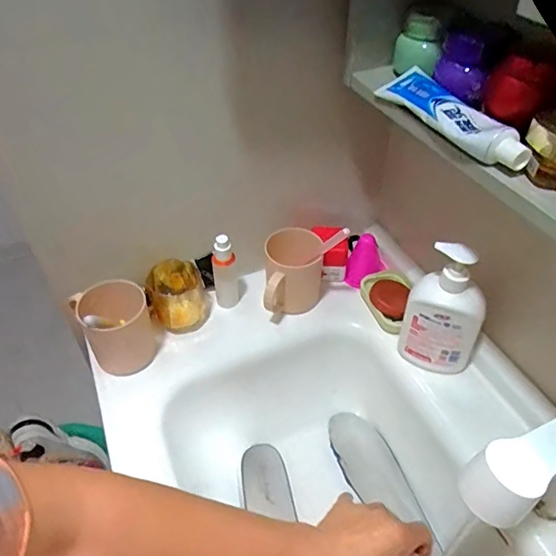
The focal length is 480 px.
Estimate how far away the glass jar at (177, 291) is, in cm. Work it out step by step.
Endpoints: (176, 258), (176, 333)
Physical size ≈ 11.5 cm
Apparent size = 333 - 258 = 75 px
Distance = focal length · physical size / apparent size = 480 · 11.5 / 75 = 73.6 cm
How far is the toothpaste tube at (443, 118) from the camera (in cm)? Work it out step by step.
Endpoints: (393, 79), (527, 164)
Physical size ≈ 15.4 cm
Apparent size = √((527 - 393)² + (164 - 79)²) = 159 px
Distance = focal length · physical size / apparent size = 480 · 15.4 / 159 = 46.5 cm
